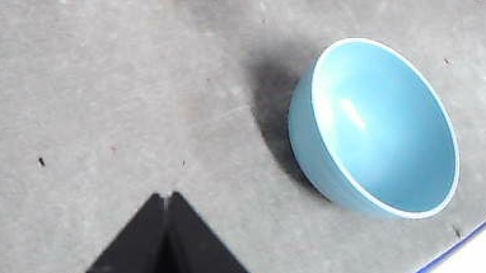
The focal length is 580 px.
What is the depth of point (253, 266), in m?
0.347
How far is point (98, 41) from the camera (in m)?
0.361
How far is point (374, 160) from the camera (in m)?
0.415
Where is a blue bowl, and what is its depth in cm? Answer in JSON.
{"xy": [370, 132], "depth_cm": 42.7}
